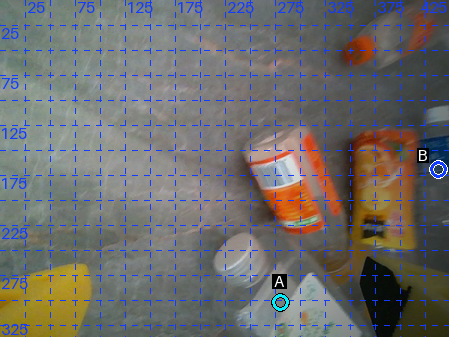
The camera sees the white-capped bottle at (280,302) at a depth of 21.1 cm.
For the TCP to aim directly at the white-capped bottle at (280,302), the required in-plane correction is 4.4 cm to the right and 11.2 cm down.
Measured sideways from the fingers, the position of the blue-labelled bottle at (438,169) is 27.9 cm to the right.
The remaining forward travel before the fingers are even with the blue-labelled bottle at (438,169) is 25.6 cm.
